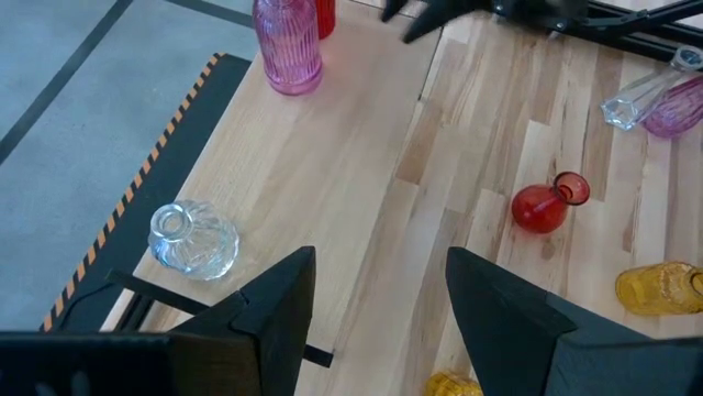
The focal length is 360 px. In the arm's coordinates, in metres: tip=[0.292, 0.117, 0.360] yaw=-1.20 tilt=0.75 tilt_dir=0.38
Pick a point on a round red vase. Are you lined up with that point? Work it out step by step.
Round red vase: pixel (543, 201)
Going straight down, the gripper lands at: (364, 331)
Offset right in the image ≈ 0.227 m
Offset up in the image ≈ 0.151 m
Image right, in the arm's axes = (cos(yaw), sin(yaw)) = (cos(-1.20), sin(-1.20)) = (0.362, -0.932)
Image up, in the arm's axes = (-sin(yaw), cos(yaw)) = (0.932, 0.362)
Move = offset right × image right + offset up × image up = 0.227 × (0.362, -0.932) + 0.151 × (0.932, 0.362) = (0.223, -0.157) m
Target = tip + move = (0.292, 0.117) + (0.223, -0.157) = (0.515, -0.040) m
Length of the move = √(0.223² + (-0.157)²) = 0.273 m
Lined up (within 0.02 m)? 0.273 ≥ 0.02, so no
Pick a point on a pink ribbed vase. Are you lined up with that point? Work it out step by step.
Pink ribbed vase: pixel (283, 17)
Going straight down, the gripper lands at: (364, 331)
Offset right in the image ≈ -0.074 m
Offset up in the image ≈ 0.250 m
Image right, in the arm's axes = (cos(yaw), sin(yaw)) = (cos(-1.20), sin(-1.20)) = (0.362, -0.932)
Image up, in the arm's axes = (-sin(yaw), cos(yaw)) = (0.932, 0.362)
Move = offset right × image right + offset up × image up = -0.074 × (0.362, -0.932) + 0.250 × (0.932, 0.362) = (0.206, 0.159) m
Target = tip + move = (0.292, 0.117) + (0.206, 0.159) = (0.498, 0.276) m
Length of the move = √(0.206² + 0.159²) = 0.260 m
Lined up (within 0.02 m)? 0.260 ≥ 0.02, so no
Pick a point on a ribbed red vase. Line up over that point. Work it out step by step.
Ribbed red vase: pixel (327, 29)
Going straight down, the gripper lands at: (364, 331)
Offset right in the image ≈ -0.043 m
Offset up in the image ≈ 0.327 m
Image right, in the arm's axes = (cos(yaw), sin(yaw)) = (cos(-1.20), sin(-1.20)) = (0.362, -0.932)
Image up, in the arm's axes = (-sin(yaw), cos(yaw)) = (0.932, 0.362)
Move = offset right × image right + offset up × image up = -0.043 × (0.362, -0.932) + 0.327 × (0.932, 0.362) = (0.289, 0.158) m
Target = tip + move = (0.292, 0.117) + (0.289, 0.158) = (0.581, 0.275) m
Length of the move = √(0.289² + 0.158²) = 0.329 m
Lined up to begin with (within 0.02 m)? 0.329 ≥ 0.02, so no
